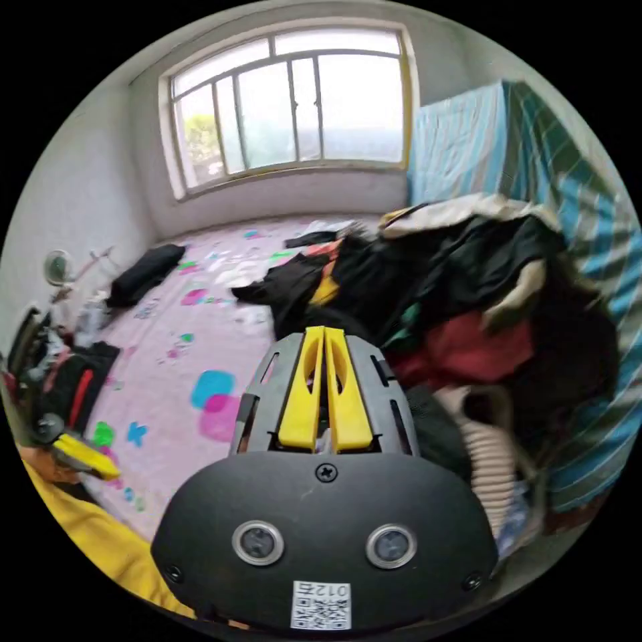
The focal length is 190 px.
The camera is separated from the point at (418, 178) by 1055mm.
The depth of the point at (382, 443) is 56mm.
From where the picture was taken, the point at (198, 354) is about 490mm away.
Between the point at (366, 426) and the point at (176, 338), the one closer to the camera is the point at (366, 426).
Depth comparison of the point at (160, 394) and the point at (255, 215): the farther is the point at (255, 215).
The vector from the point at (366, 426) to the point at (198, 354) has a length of 583mm.
